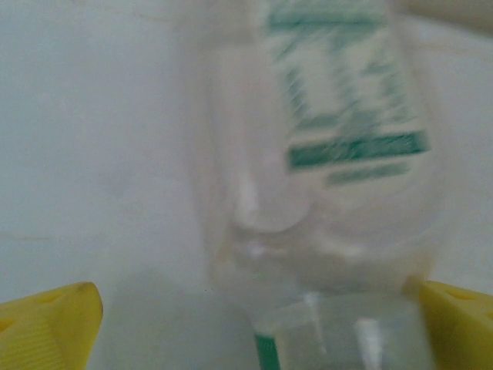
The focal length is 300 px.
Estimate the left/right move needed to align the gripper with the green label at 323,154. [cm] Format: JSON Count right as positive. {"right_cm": 2.8}
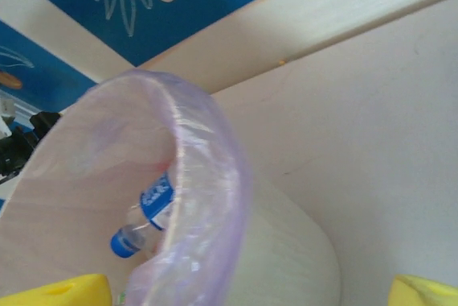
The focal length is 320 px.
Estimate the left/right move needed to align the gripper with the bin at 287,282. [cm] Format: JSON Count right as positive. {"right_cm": 3.2}
